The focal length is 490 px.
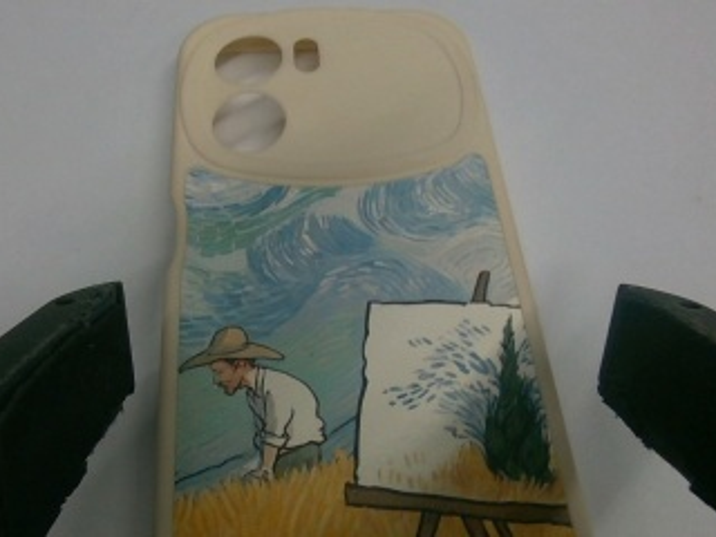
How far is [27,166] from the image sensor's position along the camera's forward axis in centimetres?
12.7

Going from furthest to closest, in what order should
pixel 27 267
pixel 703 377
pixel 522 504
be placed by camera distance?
pixel 27 267, pixel 522 504, pixel 703 377

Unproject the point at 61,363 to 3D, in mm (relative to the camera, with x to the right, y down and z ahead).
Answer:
(-42, 13, 65)

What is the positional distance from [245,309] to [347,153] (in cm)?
4.9

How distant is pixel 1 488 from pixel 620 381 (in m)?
0.09

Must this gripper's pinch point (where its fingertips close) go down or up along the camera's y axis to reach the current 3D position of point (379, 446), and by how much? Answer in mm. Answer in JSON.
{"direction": "down", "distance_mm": 28}

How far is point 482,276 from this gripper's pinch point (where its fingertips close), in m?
0.03

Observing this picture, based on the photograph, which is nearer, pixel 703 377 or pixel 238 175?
pixel 703 377

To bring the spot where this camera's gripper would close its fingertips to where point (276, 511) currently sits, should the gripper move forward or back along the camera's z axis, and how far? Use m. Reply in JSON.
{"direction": "back", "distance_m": 0.022}

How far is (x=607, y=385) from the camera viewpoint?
9.0 cm

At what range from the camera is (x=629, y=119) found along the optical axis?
0.15 meters

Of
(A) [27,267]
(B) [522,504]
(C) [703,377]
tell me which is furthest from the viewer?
(A) [27,267]

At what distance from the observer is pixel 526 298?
0.375ft

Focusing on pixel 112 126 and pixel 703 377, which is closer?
pixel 703 377

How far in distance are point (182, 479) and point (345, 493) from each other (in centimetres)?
3.2

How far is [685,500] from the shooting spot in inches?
4.38

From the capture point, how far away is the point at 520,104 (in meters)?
0.15

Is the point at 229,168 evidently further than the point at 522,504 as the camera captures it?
Yes

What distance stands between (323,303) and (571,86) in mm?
108

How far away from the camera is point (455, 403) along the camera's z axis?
0.337ft

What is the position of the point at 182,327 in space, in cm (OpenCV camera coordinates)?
(-3.9, 1.3, 10.4)

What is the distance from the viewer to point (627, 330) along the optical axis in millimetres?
84

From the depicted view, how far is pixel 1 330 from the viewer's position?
11.0 cm

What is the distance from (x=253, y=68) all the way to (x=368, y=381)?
0.314ft

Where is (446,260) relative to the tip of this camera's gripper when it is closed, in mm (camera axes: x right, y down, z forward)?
(20, -9, 3)

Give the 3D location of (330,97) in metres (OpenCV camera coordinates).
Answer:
(-0.008, -0.047, 0.133)
